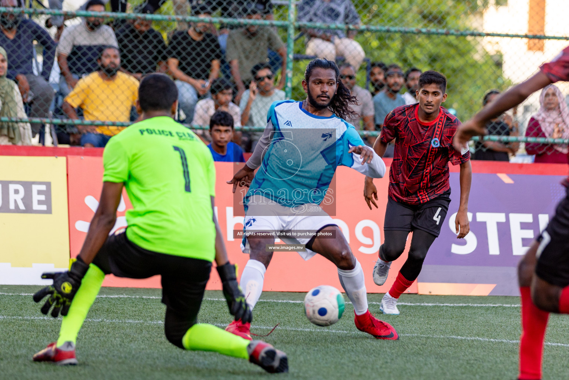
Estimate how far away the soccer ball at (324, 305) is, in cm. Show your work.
Edge pixels: (324, 285), (324, 326)
Physical size ~ 30.1 cm
Apparent size = 326 - 285 = 41 px
Focal length ~ 1200 px
Distance = focal length * physical size / apparent size = 1200 * 30.1 / 41 = 881.0 cm
